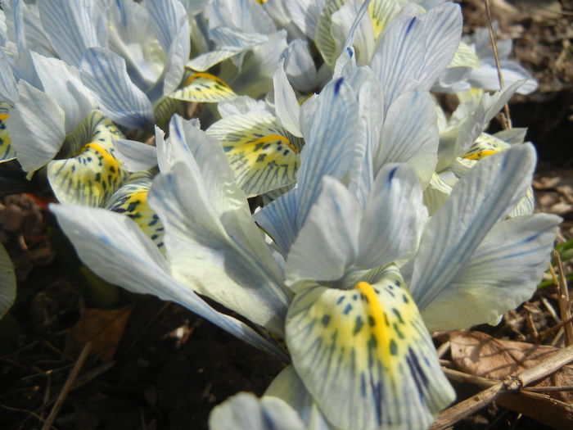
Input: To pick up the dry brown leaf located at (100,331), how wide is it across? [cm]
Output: 1.5
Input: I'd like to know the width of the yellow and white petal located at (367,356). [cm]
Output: 2.3
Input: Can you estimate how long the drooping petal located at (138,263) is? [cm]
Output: 4.6
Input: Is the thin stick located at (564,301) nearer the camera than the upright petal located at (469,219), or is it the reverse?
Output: upright petal
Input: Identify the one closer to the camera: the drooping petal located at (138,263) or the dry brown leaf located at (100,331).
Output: drooping petal
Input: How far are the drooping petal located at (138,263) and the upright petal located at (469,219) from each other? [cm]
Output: 5.7
